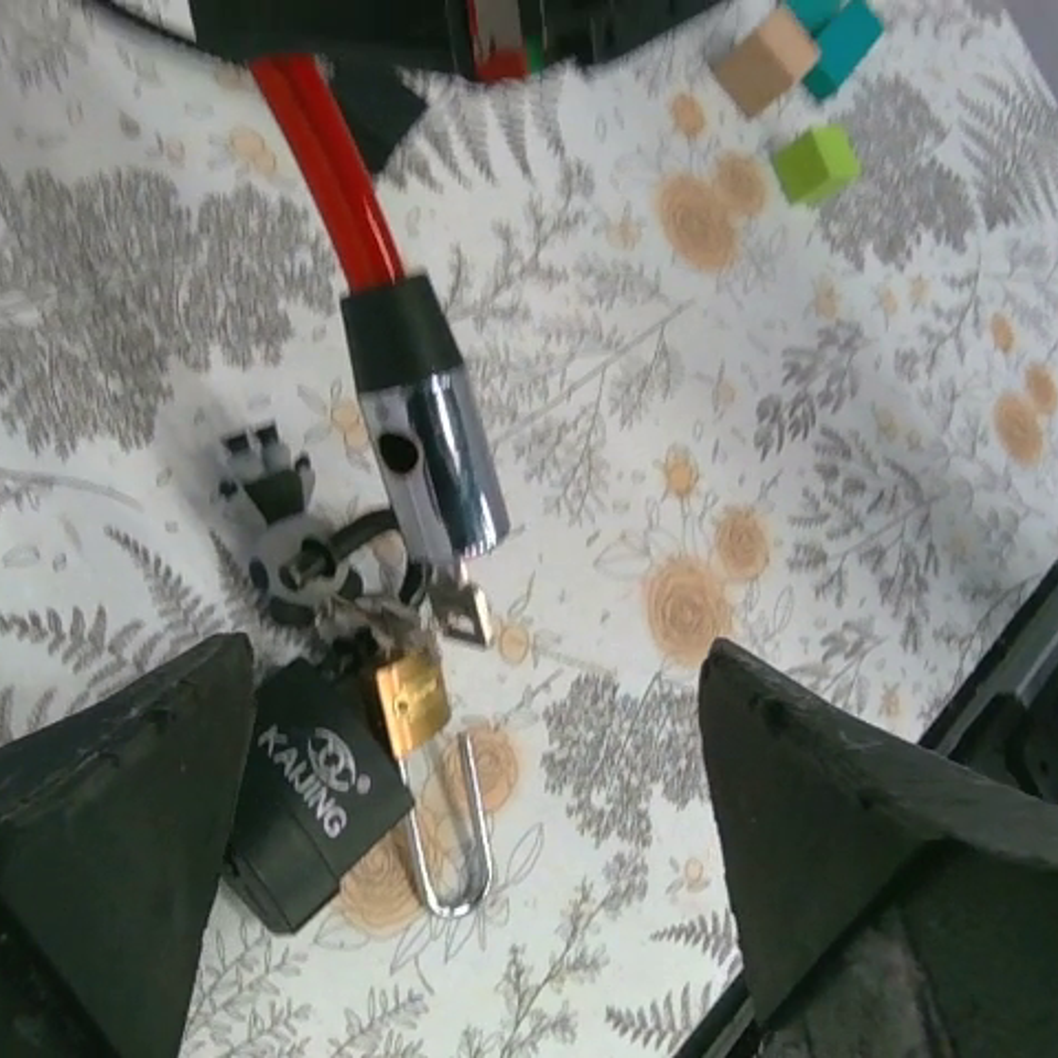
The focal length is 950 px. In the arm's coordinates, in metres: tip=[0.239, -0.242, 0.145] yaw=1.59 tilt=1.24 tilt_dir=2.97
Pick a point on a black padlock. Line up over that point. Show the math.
Black padlock: at (325, 799)
Going straight down, the gripper lands at: (237, 739)
Gap right in the picture: about 0.017 m
Gap up in the picture: about -0.016 m
Picture right, in the arm's axes = (cos(yaw), sin(yaw)) = (cos(1.59), sin(1.59)) = (-0.019, 1.000)
Picture up, in the arm's axes = (-sin(yaw), cos(yaw)) = (-1.000, -0.019)
Move = gap right * picture right + gap up * picture up = 0.017 * (-0.019, 1.000) + (-0.016) * (-1.000, -0.019) = (0.016, 0.017) m
New position = tip + move = (0.239, -0.242) + (0.016, 0.017) = (0.255, -0.225) m
Length of the move = sqrt(0.016^2 + 0.017^2) = 0.023 m
Already lined up (within 0.02 m)? 0.023 >= 0.02, so no
